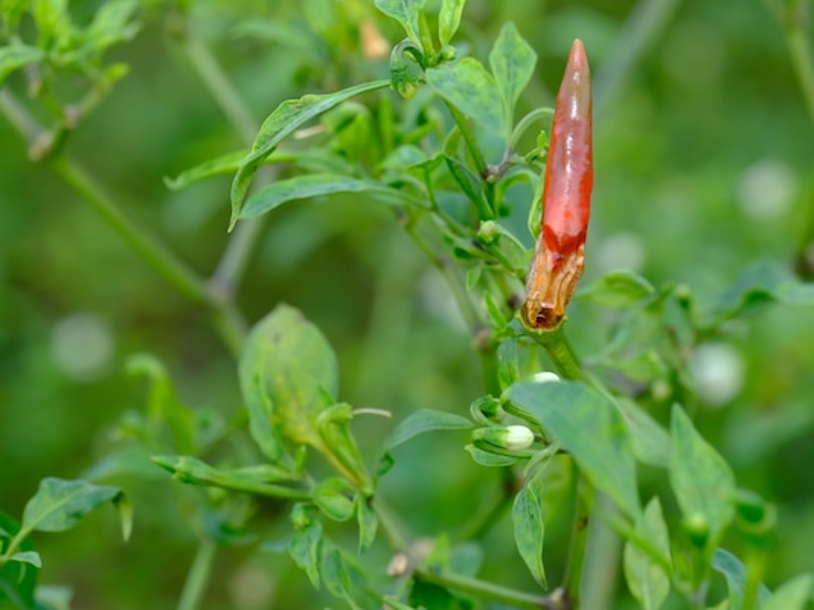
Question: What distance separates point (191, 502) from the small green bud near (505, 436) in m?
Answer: Looks like 0.144 metres.

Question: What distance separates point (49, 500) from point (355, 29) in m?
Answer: Looks like 0.154 metres.

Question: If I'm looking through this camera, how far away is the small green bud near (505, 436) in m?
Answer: 0.363 metres or so.

